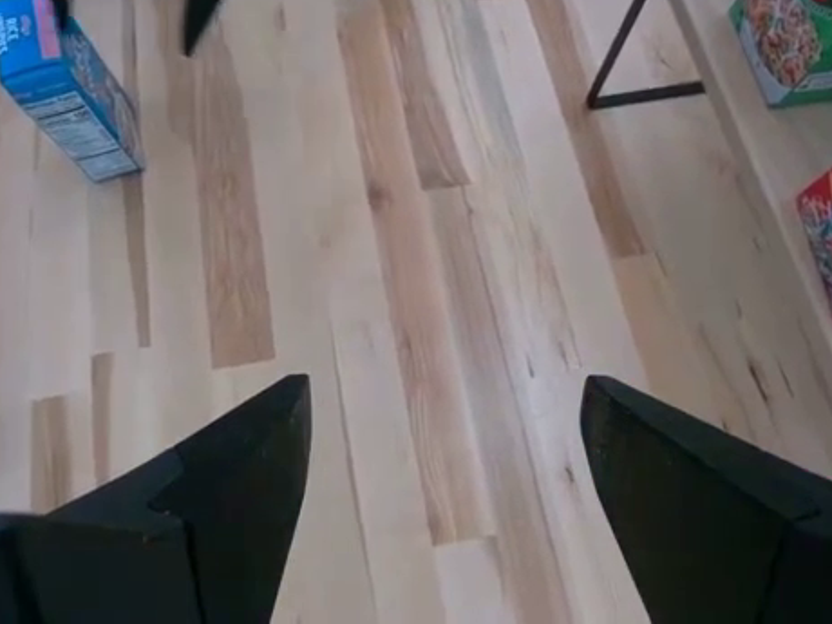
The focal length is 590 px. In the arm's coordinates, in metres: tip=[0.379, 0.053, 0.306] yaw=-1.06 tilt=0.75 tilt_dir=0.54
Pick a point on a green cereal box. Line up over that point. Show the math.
Green cereal box: pixel (825, 24)
Spot straight below the gripper: (429, 503)
Gap right in the picture ≈ 0.191 m
Gap up in the picture ≈ 0.205 m
Picture right, in the arm's axes = (cos(yaw), sin(yaw)) = (cos(-1.06), sin(-1.06)) = (0.489, -0.872)
Picture up, in the arm's axes = (-sin(yaw), cos(yaw)) = (0.872, 0.489)
Move = gap right × picture right + gap up × picture up = 0.191 × (0.489, -0.872) + 0.205 × (0.872, 0.489) = (0.272, -0.066) m
Target = tip + move = (0.379, 0.053) + (0.272, -0.066) = (0.651, -0.013) m
Distance to move = √(0.272² + (-0.066)²) = 0.280 m
Lined up before the move (within 0.02 m)? 0.280 ≥ 0.02, so no
